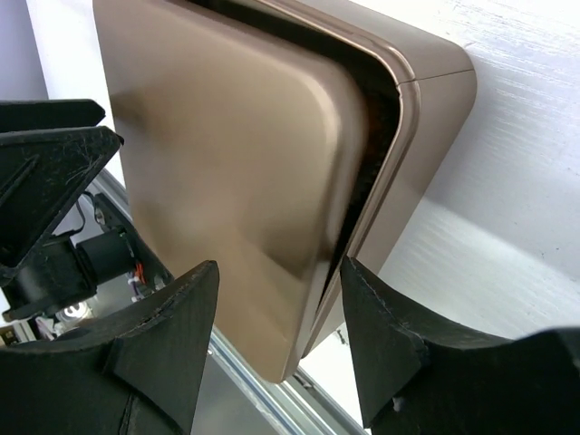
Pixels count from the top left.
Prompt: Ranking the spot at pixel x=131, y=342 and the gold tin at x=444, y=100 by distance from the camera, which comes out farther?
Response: gold tin at x=444, y=100

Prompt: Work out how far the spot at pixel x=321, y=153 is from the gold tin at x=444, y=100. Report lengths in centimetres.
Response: 4.8

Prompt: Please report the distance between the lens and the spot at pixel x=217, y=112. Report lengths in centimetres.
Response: 14.0

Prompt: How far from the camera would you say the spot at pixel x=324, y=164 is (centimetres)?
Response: 11.1

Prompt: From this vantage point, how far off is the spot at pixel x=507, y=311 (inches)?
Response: 6.6

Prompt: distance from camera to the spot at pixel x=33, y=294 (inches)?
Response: 15.5

